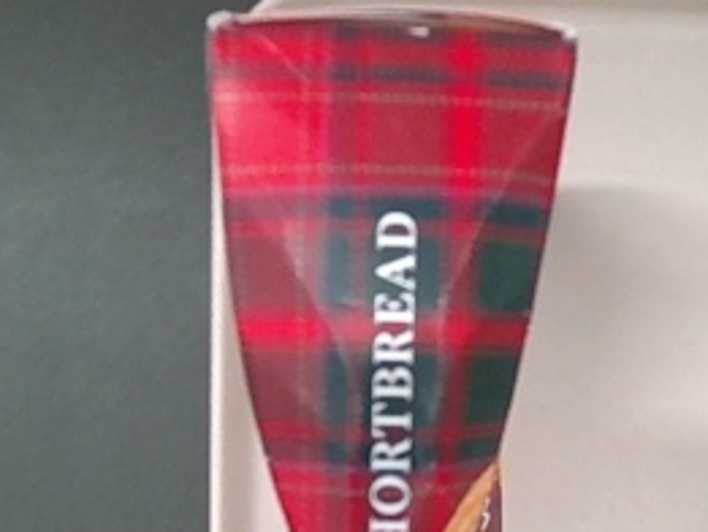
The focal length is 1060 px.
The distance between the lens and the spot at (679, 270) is 27.7 cm.
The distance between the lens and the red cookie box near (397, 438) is 11.3 cm.
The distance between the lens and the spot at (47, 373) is 28.9 cm.
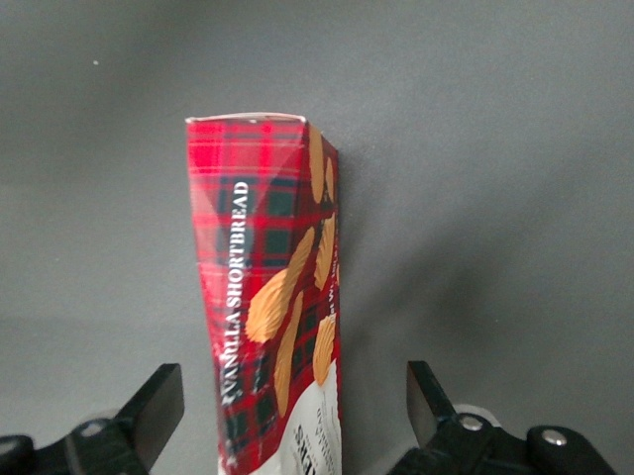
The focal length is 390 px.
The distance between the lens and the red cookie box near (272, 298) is 13.3 cm.
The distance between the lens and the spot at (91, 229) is 24.7 cm.
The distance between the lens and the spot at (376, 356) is 23.6 cm.
